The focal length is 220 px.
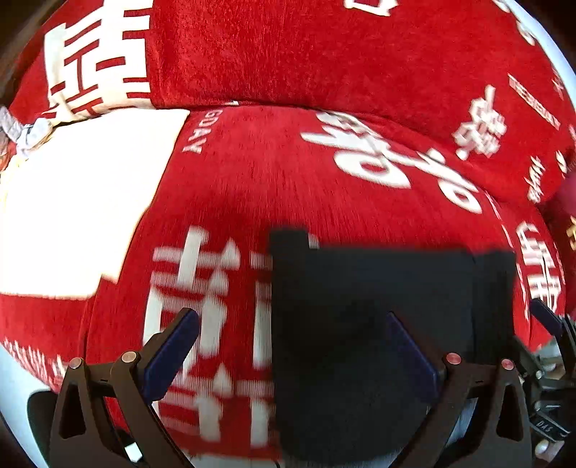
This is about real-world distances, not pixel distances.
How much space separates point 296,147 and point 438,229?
0.23 m

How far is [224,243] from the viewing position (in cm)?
20.6

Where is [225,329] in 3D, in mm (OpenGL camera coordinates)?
(-54, -71, -171)

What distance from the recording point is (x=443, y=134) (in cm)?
34.7

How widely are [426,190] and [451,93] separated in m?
0.23

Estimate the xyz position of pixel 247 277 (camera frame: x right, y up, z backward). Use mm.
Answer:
(-37, -29, -193)

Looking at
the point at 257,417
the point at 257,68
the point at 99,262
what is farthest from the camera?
the point at 257,68

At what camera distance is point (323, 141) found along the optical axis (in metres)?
0.31

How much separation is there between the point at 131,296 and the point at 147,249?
5.1 cm

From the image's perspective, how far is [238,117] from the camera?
318 mm

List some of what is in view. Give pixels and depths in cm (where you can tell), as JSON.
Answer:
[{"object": "red sofa seat", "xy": [273, 187], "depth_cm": 24.8}, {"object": "black pants", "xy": [367, 324]}]

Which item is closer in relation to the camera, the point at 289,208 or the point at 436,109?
the point at 289,208

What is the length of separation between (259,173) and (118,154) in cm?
23.7

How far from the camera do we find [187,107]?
1.065 ft

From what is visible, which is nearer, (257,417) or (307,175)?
(257,417)

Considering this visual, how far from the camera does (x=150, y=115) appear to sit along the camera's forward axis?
30.0cm

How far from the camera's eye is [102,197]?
21.5 cm

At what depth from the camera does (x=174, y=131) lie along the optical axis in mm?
287
